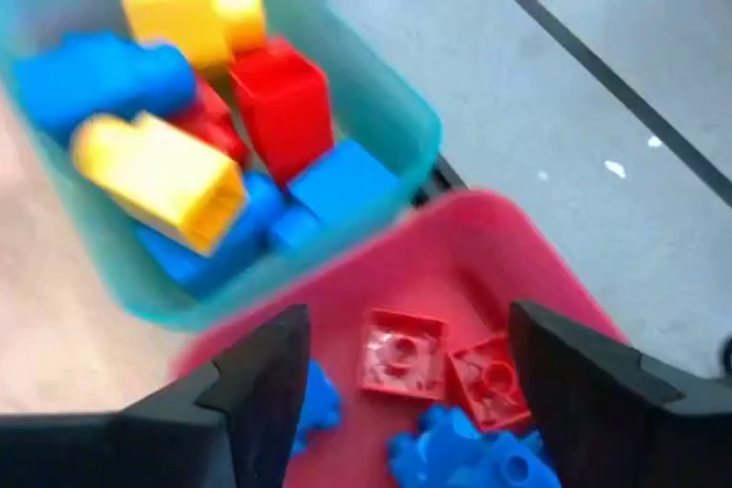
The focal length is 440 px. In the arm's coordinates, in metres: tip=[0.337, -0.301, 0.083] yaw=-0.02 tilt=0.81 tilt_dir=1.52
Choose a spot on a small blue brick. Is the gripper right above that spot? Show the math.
Small blue brick: at (201, 273)
Going straight down, the gripper lands at: (382, 375)
Offset right in the image ≈ -0.072 m
Offset up in the image ≈ 0.034 m
Image right, in the arm's axes = (cos(yaw), sin(yaw)) = (cos(-0.02), sin(-0.02)) = (1.000, -0.020)
Image up, in the arm's axes = (-sin(yaw), cos(yaw)) = (0.020, 1.000)
Move = offset right × image right + offset up × image up = -0.072 × (1.000, -0.020) + 0.034 × (0.020, 1.000) = (-0.071, 0.035) m
Target = tip + move = (0.337, -0.301) + (-0.071, 0.035) = (0.266, -0.266) m
Length of the move = √((-0.071)² + 0.035²) = 0.079 m
Lined up (within 0.02 m)? 0.079 ≥ 0.02, so no
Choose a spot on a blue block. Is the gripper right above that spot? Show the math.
Blue block: at (349, 178)
Going straight down, the gripper lands at: (382, 375)
Offset right in the image ≈ -0.015 m
Offset up in the image ≈ 0.073 m
Image right, in the arm's axes = (cos(yaw), sin(yaw)) = (cos(-0.02), sin(-0.02)) = (1.000, -0.020)
Image up, in the arm's axes = (-sin(yaw), cos(yaw)) = (0.020, 1.000)
Move = offset right × image right + offset up × image up = -0.015 × (1.000, -0.020) + 0.073 × (0.020, 1.000) = (-0.014, 0.073) m
Target = tip + move = (0.337, -0.301) + (-0.014, 0.073) = (0.323, -0.228) m
Length of the move = √((-0.014)² + 0.073²) = 0.074 m
Lined up (within 0.02 m)? 0.074 ≥ 0.02, so no
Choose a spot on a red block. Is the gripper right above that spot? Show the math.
Red block: at (278, 82)
Going straight down, the gripper lands at: (382, 375)
Offset right in the image ≈ -0.044 m
Offset up in the image ≈ 0.101 m
Image right, in the arm's axes = (cos(yaw), sin(yaw)) = (cos(-0.02), sin(-0.02)) = (1.000, -0.020)
Image up, in the arm's axes = (-sin(yaw), cos(yaw)) = (0.020, 1.000)
Move = offset right × image right + offset up × image up = -0.044 × (1.000, -0.020) + 0.101 × (0.020, 1.000) = (-0.042, 0.102) m
Target = tip + move = (0.337, -0.301) + (-0.042, 0.102) = (0.295, -0.199) m
Length of the move = √((-0.042)² + 0.102²) = 0.110 m
Lined up (within 0.02 m)? 0.110 ≥ 0.02, so no
